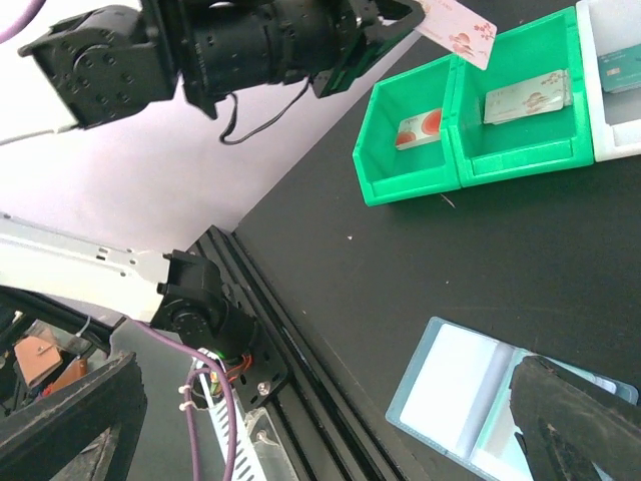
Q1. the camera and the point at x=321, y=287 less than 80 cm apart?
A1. Yes.

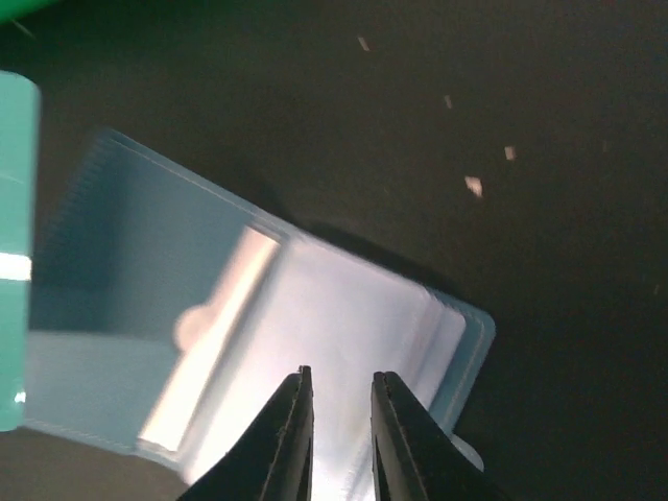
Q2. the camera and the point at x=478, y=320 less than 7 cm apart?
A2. No.

